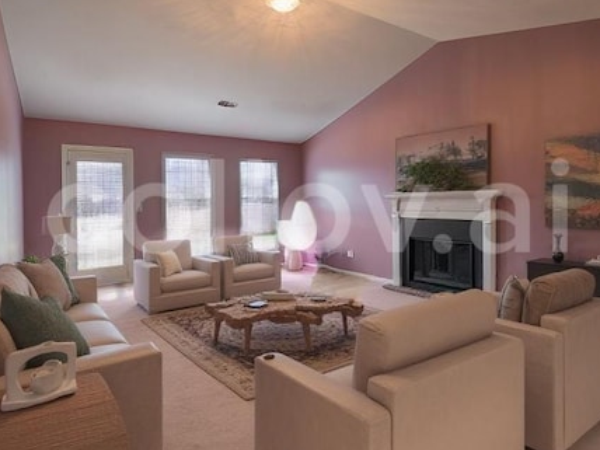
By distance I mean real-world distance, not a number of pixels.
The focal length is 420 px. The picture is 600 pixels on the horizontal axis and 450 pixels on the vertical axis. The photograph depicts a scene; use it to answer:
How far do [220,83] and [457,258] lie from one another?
4023 millimetres

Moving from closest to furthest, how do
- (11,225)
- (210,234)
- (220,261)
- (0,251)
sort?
(0,251) → (11,225) → (220,261) → (210,234)

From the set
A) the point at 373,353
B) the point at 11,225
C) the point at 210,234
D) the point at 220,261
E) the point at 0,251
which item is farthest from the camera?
the point at 210,234

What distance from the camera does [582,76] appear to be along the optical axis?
426 cm

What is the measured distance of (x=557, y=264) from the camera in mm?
4210

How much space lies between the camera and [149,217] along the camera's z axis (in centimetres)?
695

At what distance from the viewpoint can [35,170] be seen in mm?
6030

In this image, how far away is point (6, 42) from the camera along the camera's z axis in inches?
165

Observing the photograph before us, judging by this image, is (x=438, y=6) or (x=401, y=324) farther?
(x=438, y=6)

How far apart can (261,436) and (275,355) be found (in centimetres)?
35

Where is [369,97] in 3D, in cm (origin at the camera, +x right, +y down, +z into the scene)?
(114, -209, 673)

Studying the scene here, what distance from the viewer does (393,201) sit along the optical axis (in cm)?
638

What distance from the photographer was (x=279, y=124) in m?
7.36

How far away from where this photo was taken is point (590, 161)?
426 cm

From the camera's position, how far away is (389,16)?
4355 millimetres

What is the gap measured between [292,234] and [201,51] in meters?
4.01

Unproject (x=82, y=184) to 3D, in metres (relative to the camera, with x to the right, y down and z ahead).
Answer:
(-3.28, -0.62, 6.35)

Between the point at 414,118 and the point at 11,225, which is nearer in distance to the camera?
the point at 11,225

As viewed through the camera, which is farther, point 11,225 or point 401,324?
point 11,225

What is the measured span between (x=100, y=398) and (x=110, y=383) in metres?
0.46

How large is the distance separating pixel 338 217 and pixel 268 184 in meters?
1.57

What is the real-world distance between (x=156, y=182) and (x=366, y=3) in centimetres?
448

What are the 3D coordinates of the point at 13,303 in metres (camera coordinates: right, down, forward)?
(-1.37, 0.37, 2.05)
